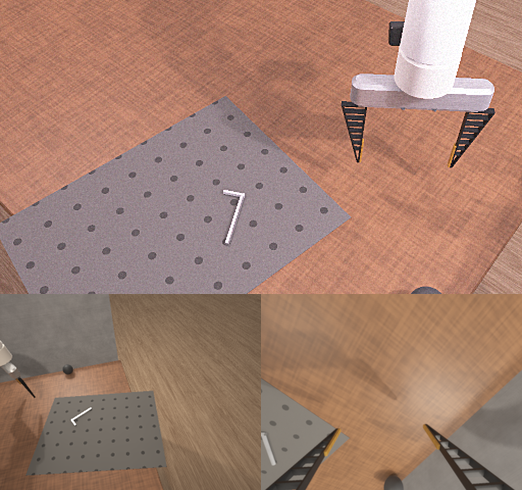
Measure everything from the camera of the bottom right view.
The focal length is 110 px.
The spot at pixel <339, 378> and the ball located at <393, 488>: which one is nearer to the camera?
the spot at pixel <339, 378>
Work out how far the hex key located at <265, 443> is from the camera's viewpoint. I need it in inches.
6.9 in
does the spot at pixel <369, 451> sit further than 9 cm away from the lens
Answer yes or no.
yes
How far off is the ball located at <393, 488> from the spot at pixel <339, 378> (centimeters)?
23.3 cm
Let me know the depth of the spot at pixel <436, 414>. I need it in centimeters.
19.8 cm
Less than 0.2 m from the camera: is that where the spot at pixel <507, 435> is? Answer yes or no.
no
